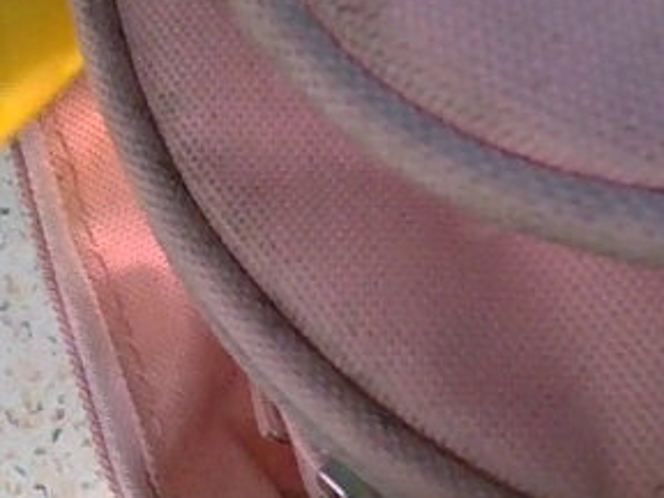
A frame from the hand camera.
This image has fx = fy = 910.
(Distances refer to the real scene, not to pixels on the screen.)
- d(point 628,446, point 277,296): 29 mm
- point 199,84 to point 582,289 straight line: 35 mm
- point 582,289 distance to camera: 64 mm
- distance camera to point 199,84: 75 mm
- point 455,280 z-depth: 68 mm
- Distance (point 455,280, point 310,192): 13 mm
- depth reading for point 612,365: 63 mm
